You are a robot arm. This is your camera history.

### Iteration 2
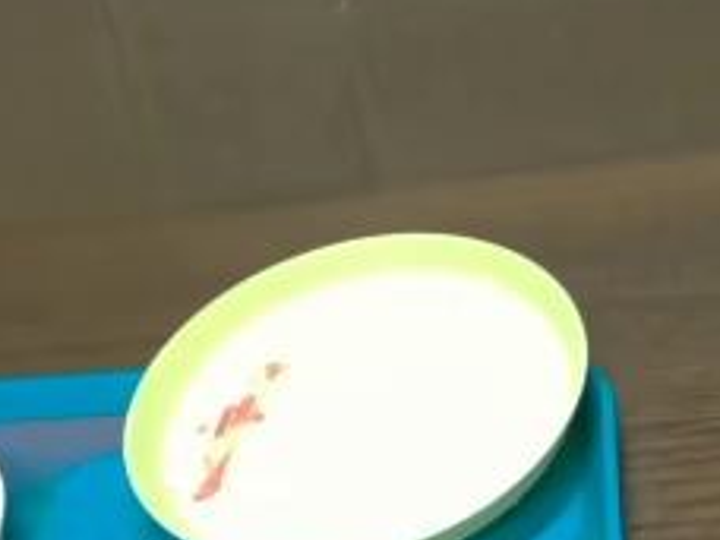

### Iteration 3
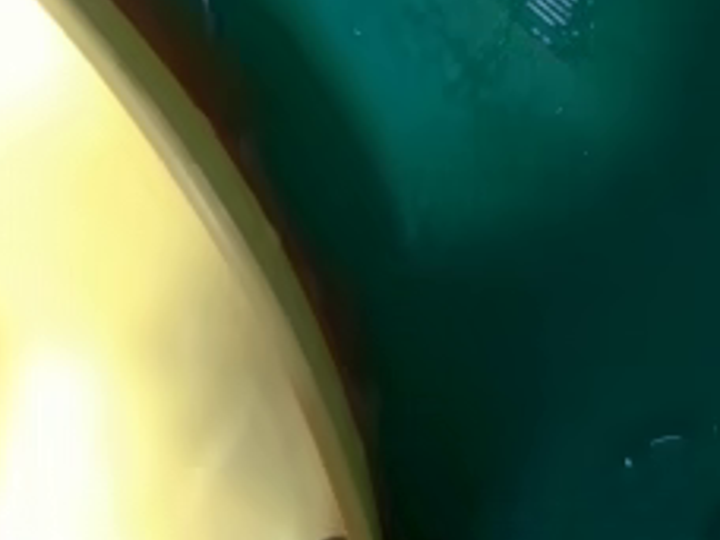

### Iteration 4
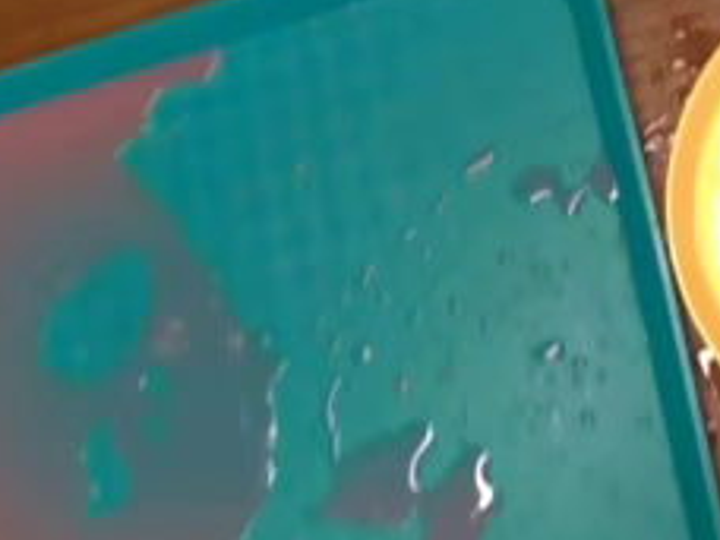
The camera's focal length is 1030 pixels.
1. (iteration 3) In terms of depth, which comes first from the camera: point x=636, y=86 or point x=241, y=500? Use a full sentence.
Of the two, point x=636, y=86 and point x=241, y=500, the one nearest the camera is point x=636, y=86.
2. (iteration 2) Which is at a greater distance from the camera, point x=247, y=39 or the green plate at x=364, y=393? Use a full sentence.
Looking at point x=247, y=39 and the green plate at x=364, y=393, the one further back is point x=247, y=39.
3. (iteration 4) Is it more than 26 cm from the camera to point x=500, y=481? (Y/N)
Y
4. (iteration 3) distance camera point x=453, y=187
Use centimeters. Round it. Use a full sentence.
Relative to the camera, point x=453, y=187 sits at a depth of 8 cm.
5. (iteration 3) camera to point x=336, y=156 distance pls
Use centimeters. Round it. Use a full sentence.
The distance from the camera to point x=336, y=156 is 9 cm.
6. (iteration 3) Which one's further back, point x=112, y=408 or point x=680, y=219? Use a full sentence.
Ranking point x=112, y=408 and point x=680, y=219 by depth, the farther comes out as point x=112, y=408.
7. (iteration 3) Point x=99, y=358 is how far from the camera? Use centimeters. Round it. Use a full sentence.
Along the camera's viewing axis, point x=99, y=358 is 10 cm out.
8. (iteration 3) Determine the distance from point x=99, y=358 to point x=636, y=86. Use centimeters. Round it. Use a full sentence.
The vector from point x=99, y=358 to point x=636, y=86 has a length of 6 cm.
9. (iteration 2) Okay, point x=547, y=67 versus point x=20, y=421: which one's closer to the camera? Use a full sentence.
Depth-wise, of point x=547, y=67 and point x=20, y=421, the nearer is point x=20, y=421.
